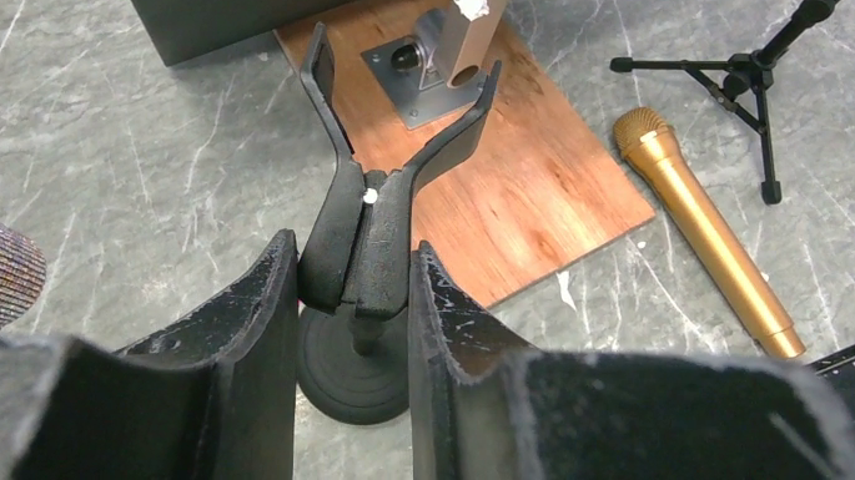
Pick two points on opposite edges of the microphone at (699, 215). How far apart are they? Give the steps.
Actual size ≈ 23.1 cm
Opposite edges: (627, 114), (799, 354)
Size in the image = √((799 - 627)² + (354 - 114)²) = 295 px
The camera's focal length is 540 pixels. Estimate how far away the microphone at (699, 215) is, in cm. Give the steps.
Distance = focal length × actual size / size in the image = 540 × 23.1 / 295 = 42.3 cm
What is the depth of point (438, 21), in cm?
46.6
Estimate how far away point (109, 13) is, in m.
0.558
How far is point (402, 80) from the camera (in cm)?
51.6
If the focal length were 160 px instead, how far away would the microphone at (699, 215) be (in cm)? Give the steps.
Distance = focal length × actual size / size in the image = 160 × 23.1 / 295 = 12.5 cm
